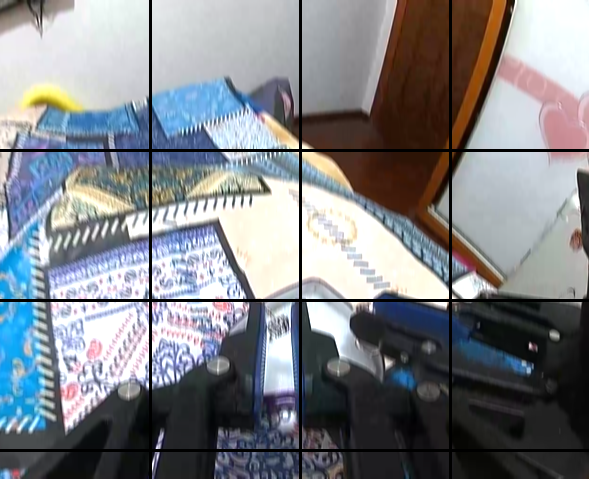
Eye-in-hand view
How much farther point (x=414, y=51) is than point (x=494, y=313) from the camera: one hundred thirty-eight centimetres.
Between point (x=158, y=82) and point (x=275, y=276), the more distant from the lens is point (x=158, y=82).
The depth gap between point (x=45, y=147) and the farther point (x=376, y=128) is one hundred seventy-two centimetres.
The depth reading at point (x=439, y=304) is twenty-four centimetres.
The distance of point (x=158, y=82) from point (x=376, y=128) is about one hundred fifty-nine centimetres.
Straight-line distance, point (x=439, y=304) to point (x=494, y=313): eleven centimetres.
